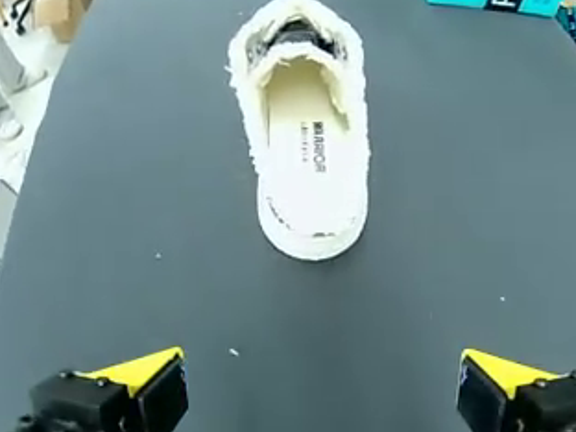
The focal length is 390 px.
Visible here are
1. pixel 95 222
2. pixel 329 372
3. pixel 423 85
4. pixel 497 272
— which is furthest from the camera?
pixel 423 85

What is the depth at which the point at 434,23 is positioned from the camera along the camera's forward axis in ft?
1.329

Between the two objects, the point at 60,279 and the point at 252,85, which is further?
the point at 60,279

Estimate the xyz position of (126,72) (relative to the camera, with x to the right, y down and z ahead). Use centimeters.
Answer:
(-18.0, -15.5, 37.9)

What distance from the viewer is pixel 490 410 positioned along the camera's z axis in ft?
0.246

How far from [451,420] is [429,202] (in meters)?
0.165

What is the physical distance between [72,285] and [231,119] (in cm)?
19.7

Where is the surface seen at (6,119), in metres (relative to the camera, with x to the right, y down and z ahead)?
(-1.319, -0.435, 1.414)

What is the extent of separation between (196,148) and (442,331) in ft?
0.797

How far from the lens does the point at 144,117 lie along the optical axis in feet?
1.131

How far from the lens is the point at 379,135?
12.70 inches

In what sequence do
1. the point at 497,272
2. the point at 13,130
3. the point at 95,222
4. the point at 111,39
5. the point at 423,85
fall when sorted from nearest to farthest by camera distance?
the point at 497,272 → the point at 95,222 → the point at 423,85 → the point at 111,39 → the point at 13,130

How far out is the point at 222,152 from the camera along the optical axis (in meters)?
0.321

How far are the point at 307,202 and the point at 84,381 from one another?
0.201 meters

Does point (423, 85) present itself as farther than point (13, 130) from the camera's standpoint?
No

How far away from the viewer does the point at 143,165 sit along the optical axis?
1.045 feet

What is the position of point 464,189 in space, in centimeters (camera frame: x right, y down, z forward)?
(14.4, -2.2, 29.5)

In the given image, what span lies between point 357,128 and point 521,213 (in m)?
0.164

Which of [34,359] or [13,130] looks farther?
[13,130]

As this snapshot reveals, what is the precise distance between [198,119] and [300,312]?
19.6 cm

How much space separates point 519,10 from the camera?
0.420 metres

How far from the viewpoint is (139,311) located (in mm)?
259

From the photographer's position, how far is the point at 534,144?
31.6 cm
